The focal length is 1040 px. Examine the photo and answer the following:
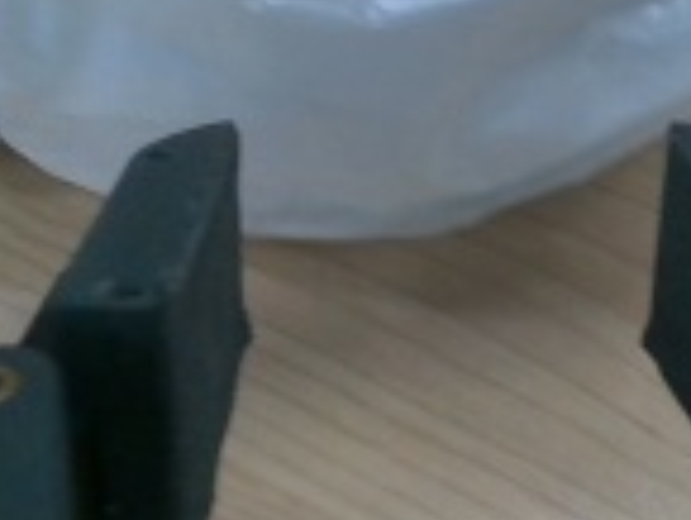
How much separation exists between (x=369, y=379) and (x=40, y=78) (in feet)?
0.245

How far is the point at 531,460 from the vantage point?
0.569 feet

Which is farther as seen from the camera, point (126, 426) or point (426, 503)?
point (426, 503)

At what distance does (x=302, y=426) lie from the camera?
17.9 centimetres

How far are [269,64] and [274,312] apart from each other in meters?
0.066

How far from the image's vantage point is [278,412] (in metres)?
0.181

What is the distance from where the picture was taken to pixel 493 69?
0.137m

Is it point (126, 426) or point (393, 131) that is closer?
point (126, 426)

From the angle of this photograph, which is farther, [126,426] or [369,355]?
[369,355]

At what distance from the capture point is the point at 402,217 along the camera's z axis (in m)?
0.165

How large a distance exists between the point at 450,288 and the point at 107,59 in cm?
7.8

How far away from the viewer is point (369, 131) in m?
0.145

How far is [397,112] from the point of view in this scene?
141 millimetres

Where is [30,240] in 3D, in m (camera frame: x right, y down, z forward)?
(-0.062, -0.004, 0.208)

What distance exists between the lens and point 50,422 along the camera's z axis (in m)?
0.066

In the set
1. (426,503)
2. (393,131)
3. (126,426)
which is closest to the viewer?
(126,426)

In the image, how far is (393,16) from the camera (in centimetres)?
12.9

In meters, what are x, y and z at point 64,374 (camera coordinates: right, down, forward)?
(-0.019, 0.008, 0.073)

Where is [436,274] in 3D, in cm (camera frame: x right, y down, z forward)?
(1.7, 0.2, 19.6)

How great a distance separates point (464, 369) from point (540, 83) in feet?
0.201

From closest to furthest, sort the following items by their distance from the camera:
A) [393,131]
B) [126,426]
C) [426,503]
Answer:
[126,426]
[393,131]
[426,503]

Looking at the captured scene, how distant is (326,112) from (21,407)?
0.272 ft

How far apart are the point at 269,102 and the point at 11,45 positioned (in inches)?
1.69
